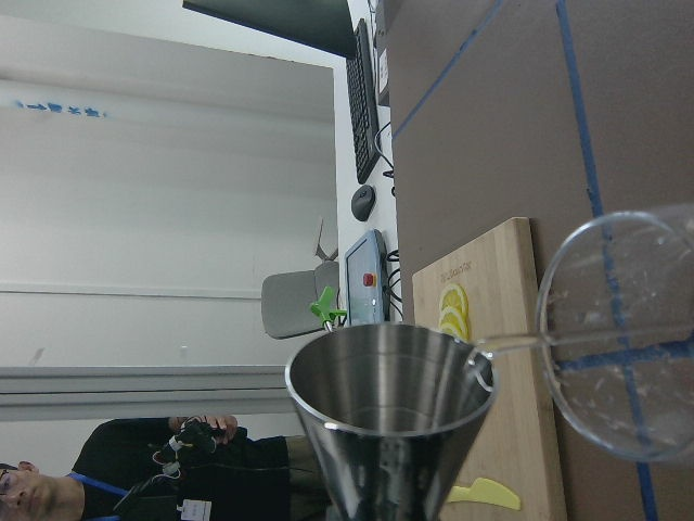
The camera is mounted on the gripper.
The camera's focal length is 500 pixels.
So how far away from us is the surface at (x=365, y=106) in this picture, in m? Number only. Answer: 1.264
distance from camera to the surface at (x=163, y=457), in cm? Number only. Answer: 119.0
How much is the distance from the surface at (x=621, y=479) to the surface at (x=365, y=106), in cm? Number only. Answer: 106.4
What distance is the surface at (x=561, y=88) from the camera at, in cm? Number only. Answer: 44.7
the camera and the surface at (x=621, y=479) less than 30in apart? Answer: yes
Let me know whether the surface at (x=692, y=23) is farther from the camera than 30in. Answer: no
